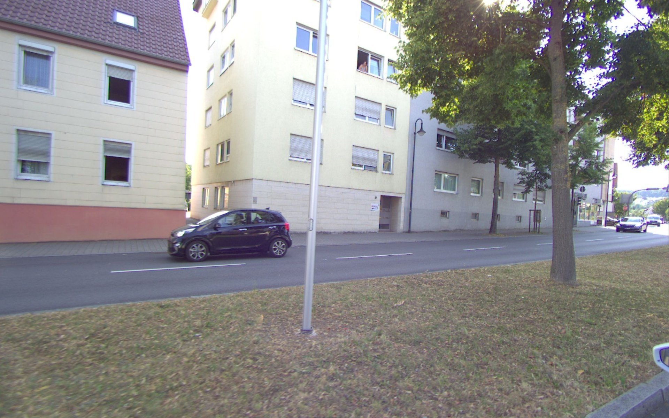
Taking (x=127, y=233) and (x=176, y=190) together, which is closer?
(x=127, y=233)

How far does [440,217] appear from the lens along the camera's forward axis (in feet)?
78.2

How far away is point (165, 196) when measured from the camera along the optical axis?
13.9m

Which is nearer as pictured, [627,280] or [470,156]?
[627,280]

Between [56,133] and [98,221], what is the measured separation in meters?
3.21

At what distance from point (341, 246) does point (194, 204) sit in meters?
16.1

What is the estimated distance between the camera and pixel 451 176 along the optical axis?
24918 mm

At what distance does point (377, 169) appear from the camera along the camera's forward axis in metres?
20.2

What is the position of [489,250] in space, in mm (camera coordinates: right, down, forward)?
(5878, 1432, 13228)

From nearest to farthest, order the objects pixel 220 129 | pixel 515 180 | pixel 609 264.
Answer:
pixel 609 264, pixel 220 129, pixel 515 180

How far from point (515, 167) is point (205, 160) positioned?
25302 millimetres

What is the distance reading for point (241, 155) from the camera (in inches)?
670

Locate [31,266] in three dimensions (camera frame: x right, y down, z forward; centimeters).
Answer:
(-707, 122, 794)

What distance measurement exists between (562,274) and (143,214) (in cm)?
1379

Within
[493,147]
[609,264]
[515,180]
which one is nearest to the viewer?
[609,264]

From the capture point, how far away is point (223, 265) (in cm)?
863

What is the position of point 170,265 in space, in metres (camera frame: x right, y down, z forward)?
(-4.09, 1.27, 8.40)

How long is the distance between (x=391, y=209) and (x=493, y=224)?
7.32 m

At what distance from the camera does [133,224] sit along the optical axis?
1329 cm

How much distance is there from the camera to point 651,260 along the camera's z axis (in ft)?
34.2

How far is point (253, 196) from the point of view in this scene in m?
16.1

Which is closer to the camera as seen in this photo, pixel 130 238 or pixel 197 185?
pixel 130 238

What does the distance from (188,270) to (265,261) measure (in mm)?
2042
